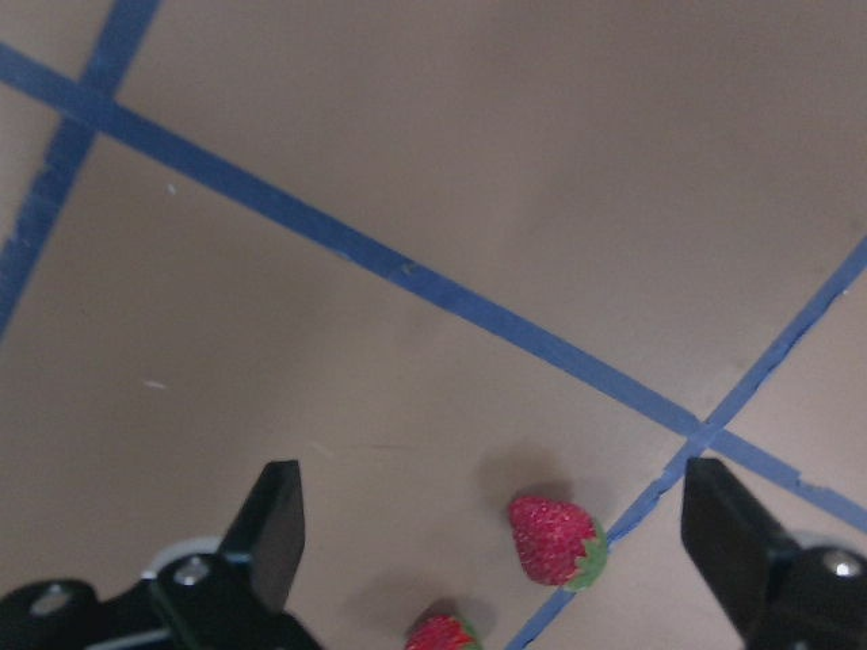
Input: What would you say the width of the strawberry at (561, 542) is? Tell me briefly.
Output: Edge to edge, the strawberry at (561, 542) spans 3.4 centimeters.
